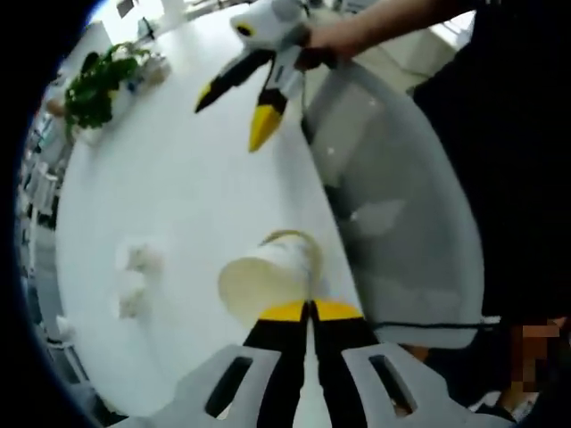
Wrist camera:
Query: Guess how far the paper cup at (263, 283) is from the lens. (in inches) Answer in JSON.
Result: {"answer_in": 4.3}
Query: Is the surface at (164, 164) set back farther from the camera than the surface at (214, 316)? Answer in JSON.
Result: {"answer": true}
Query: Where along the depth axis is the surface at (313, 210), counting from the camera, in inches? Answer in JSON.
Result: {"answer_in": 11.7}
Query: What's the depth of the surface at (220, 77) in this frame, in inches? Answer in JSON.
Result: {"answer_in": 7.5}
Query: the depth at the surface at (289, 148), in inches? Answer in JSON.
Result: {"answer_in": 12.6}
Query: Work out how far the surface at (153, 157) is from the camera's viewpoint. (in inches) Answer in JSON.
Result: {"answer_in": 12.2}
